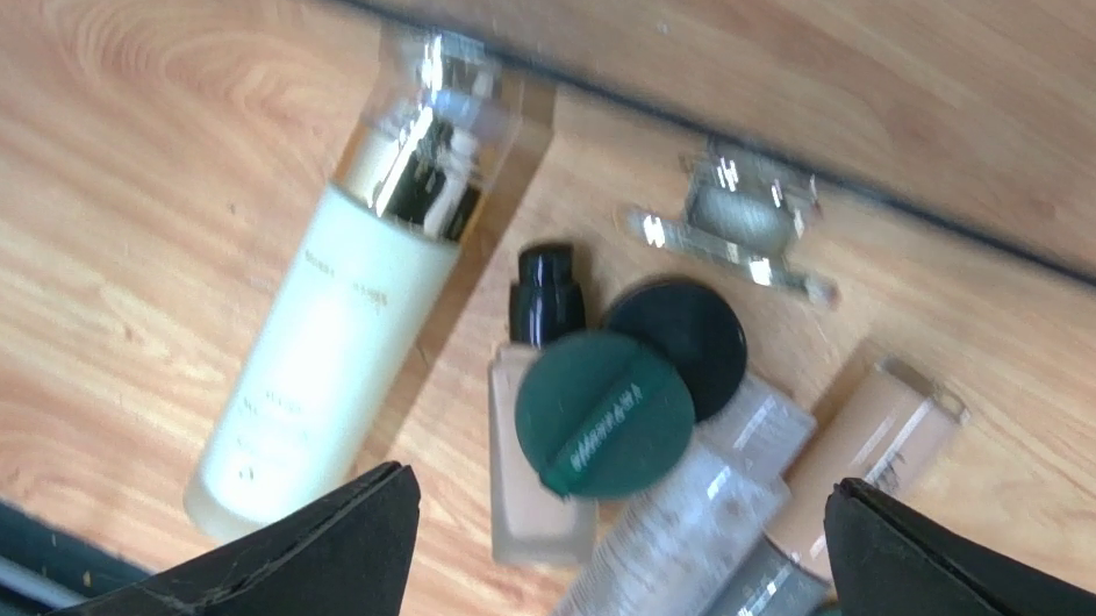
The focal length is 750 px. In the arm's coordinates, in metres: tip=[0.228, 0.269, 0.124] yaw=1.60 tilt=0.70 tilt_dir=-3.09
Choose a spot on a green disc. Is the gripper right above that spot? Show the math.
Green disc: pixel (601, 415)
Spot straight below the gripper: (626, 422)
Gap right in the picture ~ -0.007 m
Gap up in the picture ~ 0.002 m
Picture right, in the arm's axes = (cos(yaw), sin(yaw)) = (cos(1.60), sin(1.60)) = (-0.029, 1.000)
Picture up, in the arm's axes = (-sin(yaw), cos(yaw)) = (-1.000, -0.029)
Move = gap right * picture right + gap up * picture up = -0.007 * (-0.029, 1.000) + 0.002 * (-1.000, -0.029) = (-0.002, -0.007) m
Target = tip + move = (0.228, 0.269) + (-0.002, -0.007) = (0.226, 0.262) m
Length of the move = sqrt((-0.002)**2 + (-0.007)**2) = 0.007 m
Lined up (within 0.02 m)? 0.007 < 0.02, so yes
